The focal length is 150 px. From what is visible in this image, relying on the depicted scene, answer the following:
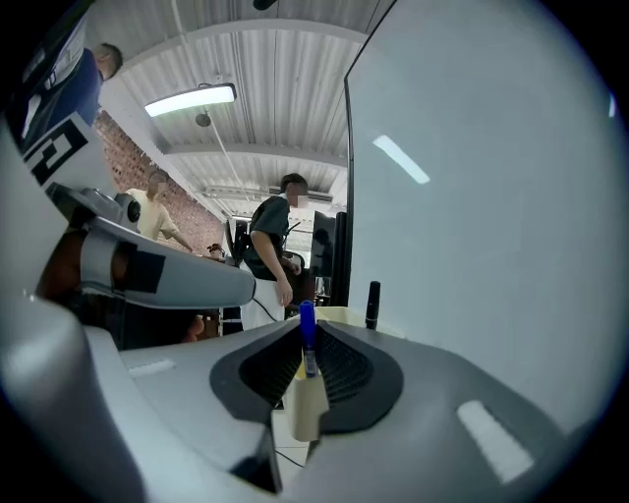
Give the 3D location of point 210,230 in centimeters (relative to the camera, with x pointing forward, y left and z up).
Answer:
(385.3, 305.9, 55.3)

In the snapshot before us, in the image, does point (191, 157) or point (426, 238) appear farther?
point (191, 157)

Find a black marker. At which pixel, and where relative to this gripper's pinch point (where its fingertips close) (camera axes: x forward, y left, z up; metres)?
[373, 305], offset (-0.004, -0.051, 0.011)

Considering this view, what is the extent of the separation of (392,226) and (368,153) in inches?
5.86

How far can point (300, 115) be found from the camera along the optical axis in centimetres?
148.5

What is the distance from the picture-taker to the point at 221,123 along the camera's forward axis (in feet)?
4.930

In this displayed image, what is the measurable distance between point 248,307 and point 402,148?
91.1 centimetres

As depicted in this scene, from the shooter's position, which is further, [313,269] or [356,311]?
[313,269]

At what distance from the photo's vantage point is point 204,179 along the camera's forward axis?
9.376 feet

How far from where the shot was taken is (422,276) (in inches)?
4.59

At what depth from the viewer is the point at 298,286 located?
154.5 centimetres

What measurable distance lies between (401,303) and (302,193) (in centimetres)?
106.5

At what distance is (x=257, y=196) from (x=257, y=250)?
2.917 metres

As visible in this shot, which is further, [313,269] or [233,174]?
[233,174]

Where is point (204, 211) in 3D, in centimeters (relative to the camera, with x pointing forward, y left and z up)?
(340.9, 294.6, 100.7)

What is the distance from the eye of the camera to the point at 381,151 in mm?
187

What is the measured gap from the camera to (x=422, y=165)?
0.402 ft

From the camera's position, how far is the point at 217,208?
12.548 ft
